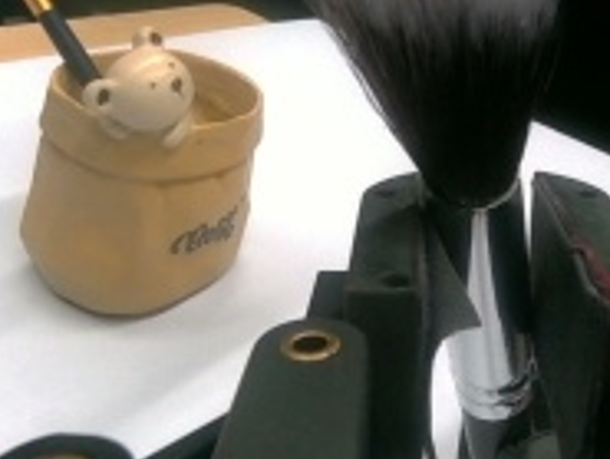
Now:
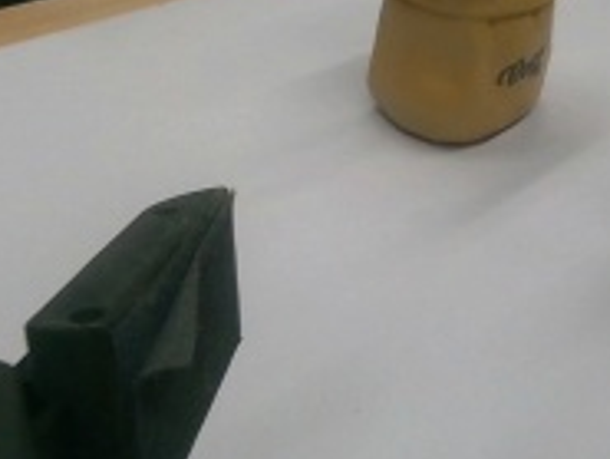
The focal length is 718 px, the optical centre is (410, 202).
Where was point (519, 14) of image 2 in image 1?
[198, 177]
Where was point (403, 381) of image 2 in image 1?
out of view
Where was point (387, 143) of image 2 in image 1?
[36, 312]
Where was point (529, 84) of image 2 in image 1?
[216, 248]
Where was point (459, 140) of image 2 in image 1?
[126, 312]
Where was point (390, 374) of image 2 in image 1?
out of view
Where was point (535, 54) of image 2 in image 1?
[223, 217]
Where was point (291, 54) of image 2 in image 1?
out of view
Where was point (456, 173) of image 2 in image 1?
[115, 355]
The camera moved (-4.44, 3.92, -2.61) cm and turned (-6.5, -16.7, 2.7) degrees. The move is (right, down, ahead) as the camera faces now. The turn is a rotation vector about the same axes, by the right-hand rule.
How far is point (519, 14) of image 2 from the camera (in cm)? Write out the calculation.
Match in image 1: (198, 177)
Lens distortion: small
Without the rotation = (198, 177) rotated by (6.5, 16.7, -2.7) degrees = (410, 102)
Shift in x = 410 - 519 = -109 px
Pixels from centre = 410 - 410 = 0 px
Depth = (focal length × move right - pixels from centre × move ahead) / shift = (718 × (-4.44) - 0 × (-2.61)) / (-109) = (-3187.92 - 0) / (-109) = -3187.92 / (-109) = 29.2 cm
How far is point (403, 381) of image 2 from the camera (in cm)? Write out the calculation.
Match in image 1: out of view, so can't triangulate
Depth by eye ≈ 21.6 cm
